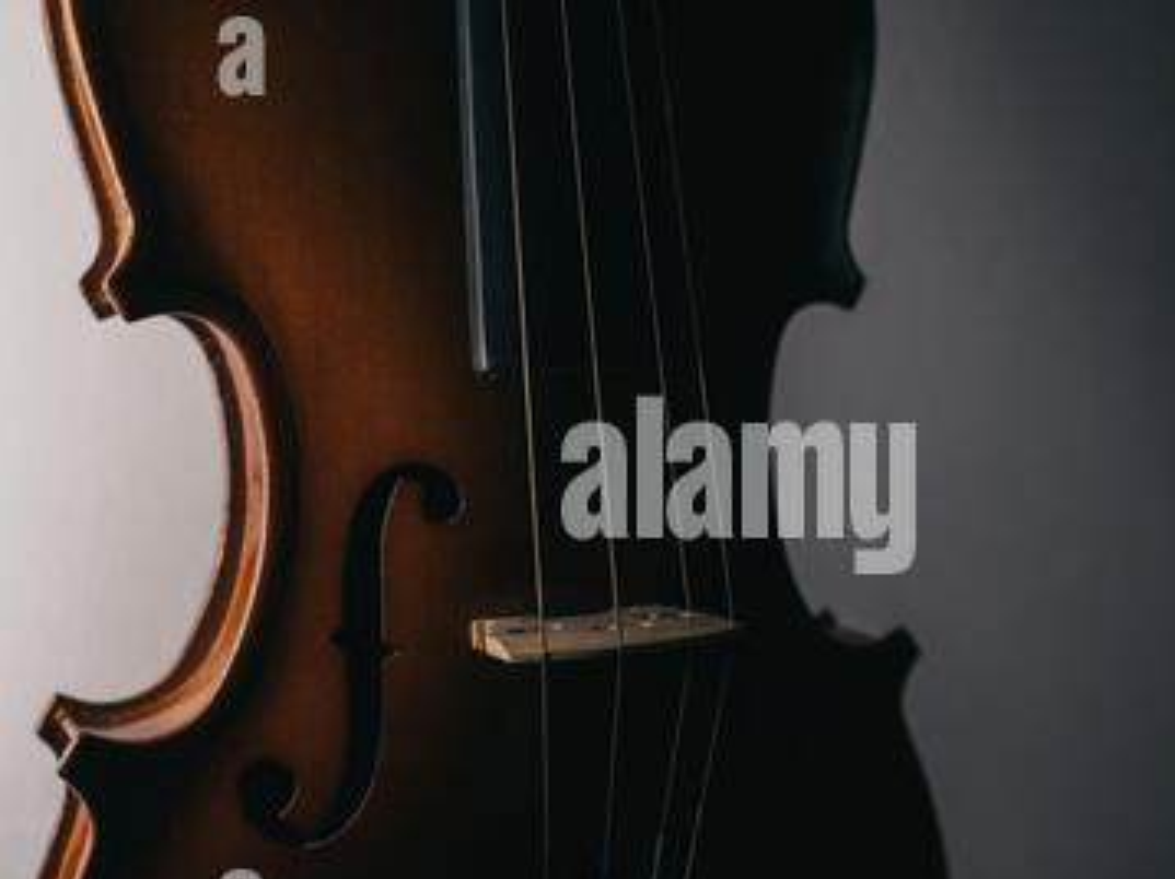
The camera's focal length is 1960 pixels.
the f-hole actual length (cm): 6
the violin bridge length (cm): 4
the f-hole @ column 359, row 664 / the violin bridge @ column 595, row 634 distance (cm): 4
